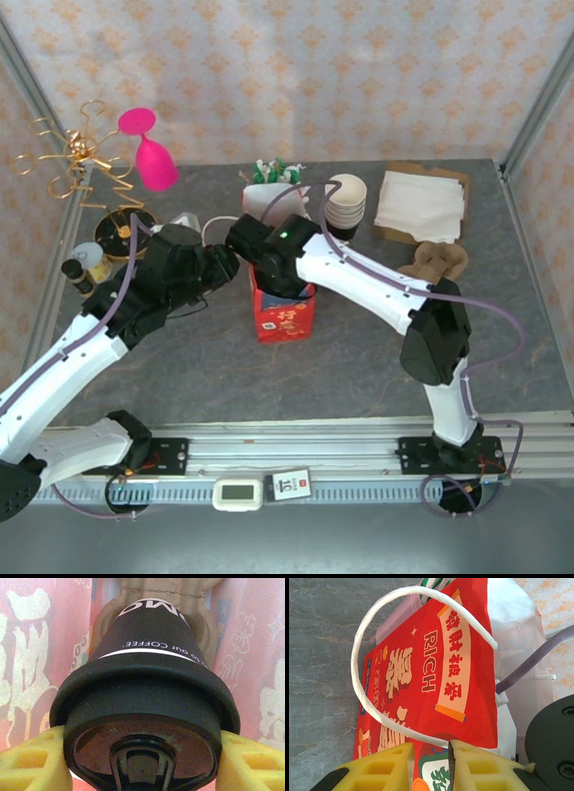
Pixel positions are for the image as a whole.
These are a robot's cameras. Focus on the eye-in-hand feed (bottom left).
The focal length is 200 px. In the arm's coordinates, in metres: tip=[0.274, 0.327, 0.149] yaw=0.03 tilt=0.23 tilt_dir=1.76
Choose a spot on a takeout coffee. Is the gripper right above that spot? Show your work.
Takeout coffee: at (149, 656)
Spot straight below the gripper: (147, 741)
Gap right in the picture ~ 0.001 m
Gap up in the picture ~ 0.041 m
Picture right, in the arm's axes = (cos(yaw), sin(yaw)) = (cos(0.03), sin(0.03)) = (1.000, 0.030)
Picture up, in the arm's axes = (-sin(yaw), cos(yaw)) = (-0.030, 1.000)
Move = gap right * picture right + gap up * picture up = 0.001 * (1.000, 0.030) + 0.041 * (-0.030, 1.000) = (0.000, 0.041) m
Goal = tip + move = (0.274, 0.327) + (0.000, 0.041) = (0.274, 0.368) m
Length of the move = sqrt(0.000**2 + 0.041**2) = 0.041 m
Lined up (within 0.02 m)? 0.041 >= 0.02, so no
